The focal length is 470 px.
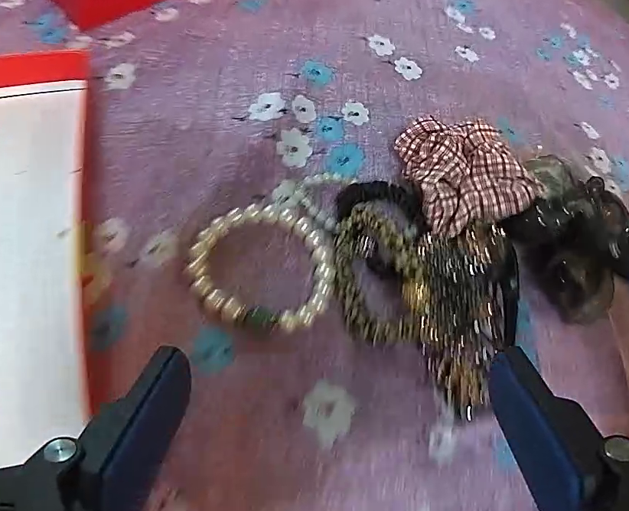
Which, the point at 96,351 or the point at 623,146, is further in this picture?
the point at 623,146

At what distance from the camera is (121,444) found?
7.7cm

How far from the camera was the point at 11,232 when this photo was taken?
0.638 feet

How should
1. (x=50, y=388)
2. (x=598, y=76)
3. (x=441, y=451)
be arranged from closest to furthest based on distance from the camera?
(x=50, y=388) → (x=441, y=451) → (x=598, y=76)

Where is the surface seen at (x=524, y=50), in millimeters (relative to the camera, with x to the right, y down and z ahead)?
(209, -205, 405)

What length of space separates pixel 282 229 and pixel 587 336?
19.3 cm

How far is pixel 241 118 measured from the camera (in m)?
0.271

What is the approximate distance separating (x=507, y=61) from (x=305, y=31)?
0.194 metres

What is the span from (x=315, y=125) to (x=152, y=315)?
0.152 metres

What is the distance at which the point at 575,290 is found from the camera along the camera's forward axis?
0.760 feet

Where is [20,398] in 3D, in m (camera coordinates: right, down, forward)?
(-0.124, 0.061, 0.164)

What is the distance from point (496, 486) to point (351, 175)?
18.6 centimetres

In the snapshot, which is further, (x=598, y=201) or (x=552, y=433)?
(x=598, y=201)

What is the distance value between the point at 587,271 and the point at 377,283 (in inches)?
4.57

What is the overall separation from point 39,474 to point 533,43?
51.9 cm

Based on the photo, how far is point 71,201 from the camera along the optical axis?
21.1cm

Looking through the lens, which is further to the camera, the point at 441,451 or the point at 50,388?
the point at 441,451

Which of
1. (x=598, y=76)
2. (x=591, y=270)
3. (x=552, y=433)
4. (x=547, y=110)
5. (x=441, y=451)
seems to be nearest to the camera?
(x=552, y=433)

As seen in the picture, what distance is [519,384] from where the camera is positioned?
0.089 m

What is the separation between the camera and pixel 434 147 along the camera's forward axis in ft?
0.837

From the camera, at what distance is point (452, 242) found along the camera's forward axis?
212 millimetres

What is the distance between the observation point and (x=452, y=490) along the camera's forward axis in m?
0.191

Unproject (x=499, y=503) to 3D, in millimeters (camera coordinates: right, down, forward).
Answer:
(86, 121, 191)
